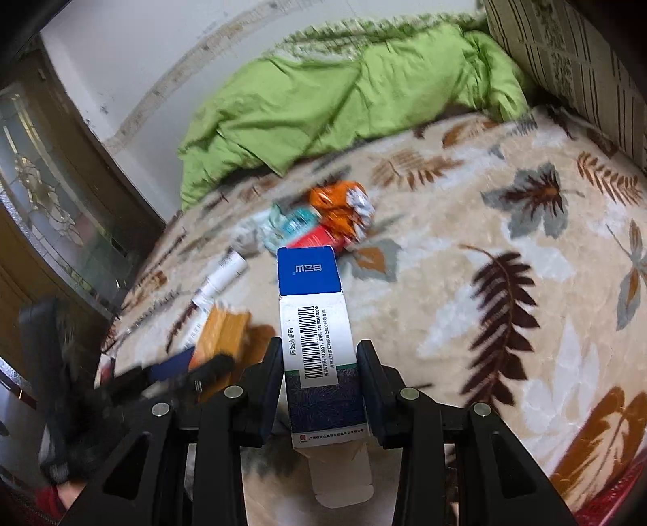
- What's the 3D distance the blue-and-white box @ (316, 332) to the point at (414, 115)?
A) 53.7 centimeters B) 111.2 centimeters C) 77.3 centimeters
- A
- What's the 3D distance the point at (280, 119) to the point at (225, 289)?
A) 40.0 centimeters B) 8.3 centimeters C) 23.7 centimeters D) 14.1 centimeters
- A
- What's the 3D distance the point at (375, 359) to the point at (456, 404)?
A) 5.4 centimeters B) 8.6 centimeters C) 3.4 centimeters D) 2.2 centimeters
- B
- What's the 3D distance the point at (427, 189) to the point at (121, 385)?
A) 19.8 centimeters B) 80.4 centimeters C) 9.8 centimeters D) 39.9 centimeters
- D
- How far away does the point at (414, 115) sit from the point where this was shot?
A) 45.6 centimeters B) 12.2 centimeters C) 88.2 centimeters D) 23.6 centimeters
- A
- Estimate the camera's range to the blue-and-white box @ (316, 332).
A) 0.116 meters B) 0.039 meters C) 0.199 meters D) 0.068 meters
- A
